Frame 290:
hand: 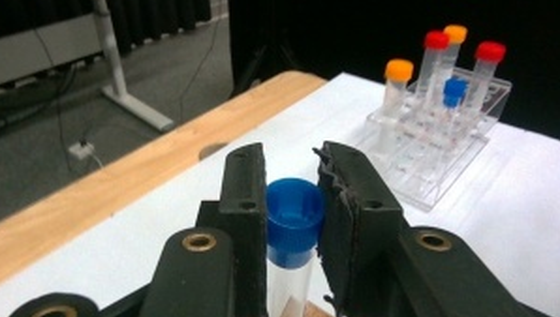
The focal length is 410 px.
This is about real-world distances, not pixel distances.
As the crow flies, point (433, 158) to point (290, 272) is 13.2 inches.
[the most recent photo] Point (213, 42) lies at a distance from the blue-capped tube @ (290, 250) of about 96.6 inches.
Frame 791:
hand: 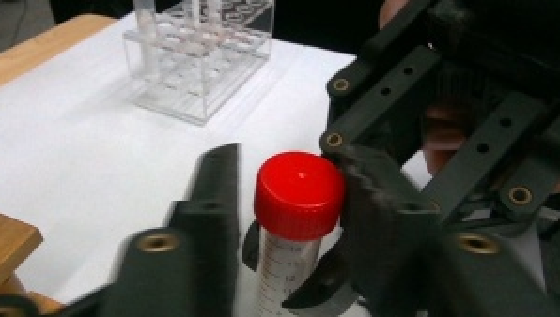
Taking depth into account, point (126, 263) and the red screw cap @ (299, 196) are 1.5 inches apart.
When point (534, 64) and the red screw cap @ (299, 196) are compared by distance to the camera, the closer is the red screw cap @ (299, 196).
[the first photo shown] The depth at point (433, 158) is 15.8 inches.
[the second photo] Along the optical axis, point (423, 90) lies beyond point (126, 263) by 3.2 inches.
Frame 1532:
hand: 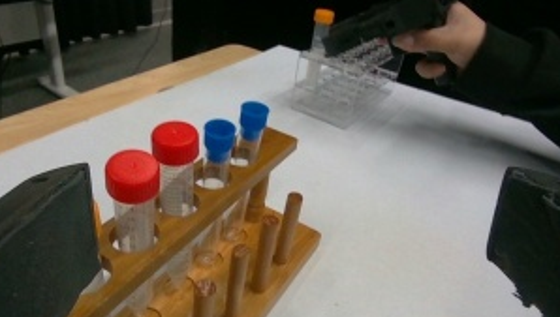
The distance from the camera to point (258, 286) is 9.9 inches.
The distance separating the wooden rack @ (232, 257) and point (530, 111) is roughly 14.7 inches.
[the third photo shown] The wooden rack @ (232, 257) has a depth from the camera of 8.0 inches.
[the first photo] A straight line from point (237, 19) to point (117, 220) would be 49.3 inches long.
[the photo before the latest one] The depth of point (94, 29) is 22.1 inches.
